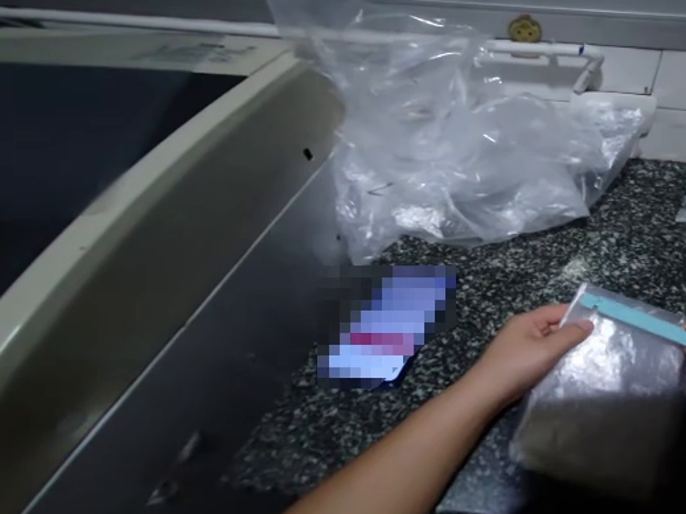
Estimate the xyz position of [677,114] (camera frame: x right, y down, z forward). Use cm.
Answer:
(42.2, -26.7, 44.5)

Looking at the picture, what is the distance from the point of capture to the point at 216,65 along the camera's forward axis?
0.485m

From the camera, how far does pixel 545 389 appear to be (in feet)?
0.950

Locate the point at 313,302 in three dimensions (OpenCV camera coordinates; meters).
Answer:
(-0.027, 0.064, 0.513)

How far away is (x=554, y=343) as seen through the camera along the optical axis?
0.274m

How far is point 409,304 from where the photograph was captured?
0.443 metres

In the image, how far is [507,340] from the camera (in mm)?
294

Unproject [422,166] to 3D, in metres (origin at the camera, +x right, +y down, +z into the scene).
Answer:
(0.081, -0.139, 0.501)

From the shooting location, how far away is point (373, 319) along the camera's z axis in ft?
1.455

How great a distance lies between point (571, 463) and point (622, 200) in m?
0.412

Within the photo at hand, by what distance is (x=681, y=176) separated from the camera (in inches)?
18.49

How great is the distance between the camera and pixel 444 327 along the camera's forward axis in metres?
0.426

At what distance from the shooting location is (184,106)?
17.03 inches

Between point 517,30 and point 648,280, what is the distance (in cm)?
43.1
